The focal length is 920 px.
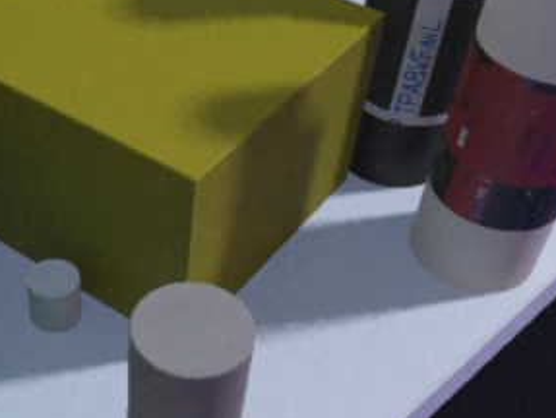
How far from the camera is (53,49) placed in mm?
382

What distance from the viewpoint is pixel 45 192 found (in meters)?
0.385

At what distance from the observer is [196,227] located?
0.349 meters

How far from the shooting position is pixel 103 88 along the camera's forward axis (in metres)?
0.365

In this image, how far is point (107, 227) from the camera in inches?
14.75

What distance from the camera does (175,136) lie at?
348 mm
